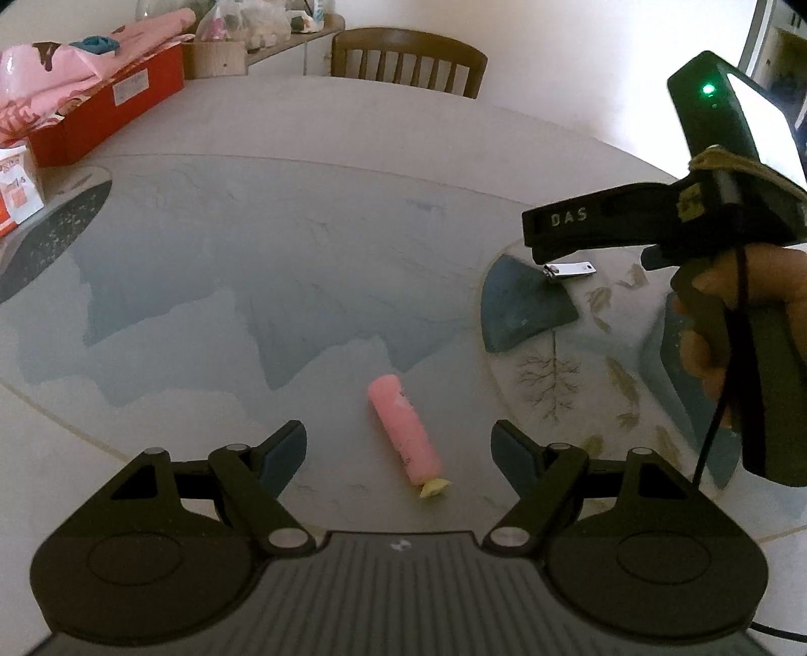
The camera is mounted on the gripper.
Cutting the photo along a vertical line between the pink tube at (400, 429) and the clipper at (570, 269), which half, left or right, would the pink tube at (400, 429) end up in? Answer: left
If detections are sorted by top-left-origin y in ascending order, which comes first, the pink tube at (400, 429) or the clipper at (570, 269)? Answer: the clipper
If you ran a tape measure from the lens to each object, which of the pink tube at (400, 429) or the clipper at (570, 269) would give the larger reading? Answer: the clipper
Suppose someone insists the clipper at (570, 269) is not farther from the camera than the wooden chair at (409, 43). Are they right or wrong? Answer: right
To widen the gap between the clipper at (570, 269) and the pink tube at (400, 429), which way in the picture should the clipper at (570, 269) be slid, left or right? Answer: right
